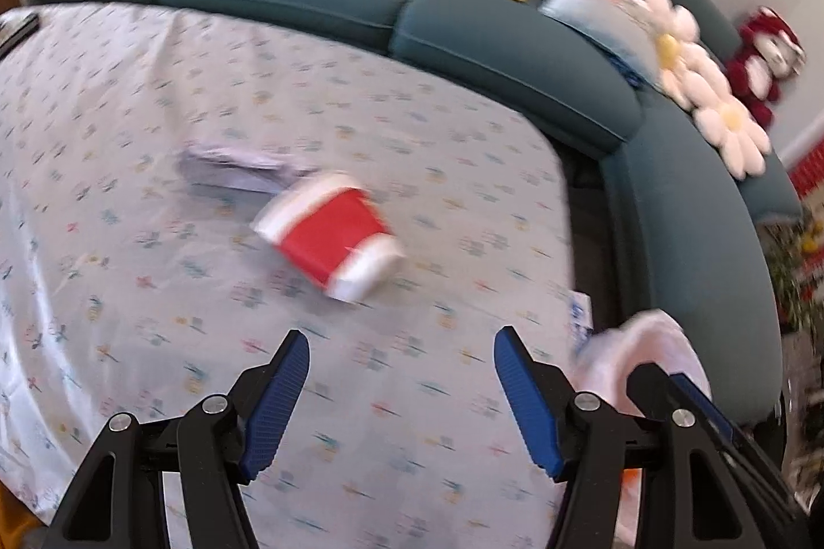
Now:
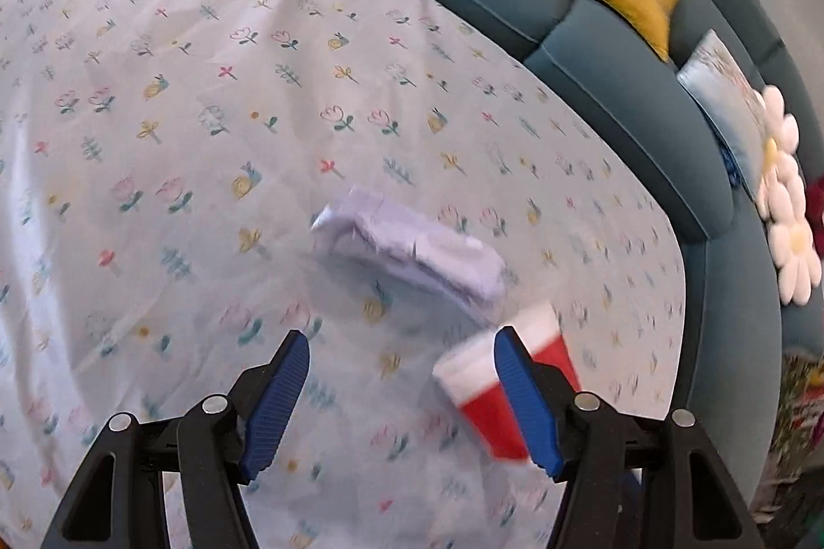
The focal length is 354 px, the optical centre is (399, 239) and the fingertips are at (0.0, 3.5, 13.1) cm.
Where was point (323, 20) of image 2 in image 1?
[183, 64]
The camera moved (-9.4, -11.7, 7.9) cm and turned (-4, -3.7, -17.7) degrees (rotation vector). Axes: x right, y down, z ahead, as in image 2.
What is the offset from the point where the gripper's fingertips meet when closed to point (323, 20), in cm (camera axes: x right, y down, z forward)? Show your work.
In image 1: (183, 64)
Lens distortion: too large to triangulate
Estimated depth ≈ 23.6 cm
Right of the camera ≈ -6.0 cm
Down from the camera ≈ -17.3 cm
Offset = (right, down, depth) − fingertips = (-6.0, -17.3, 23.6) − (0.0, 3.5, 13.1) = (-6.0, -20.8, 10.5) cm
Is that point where the fingertips would close? no
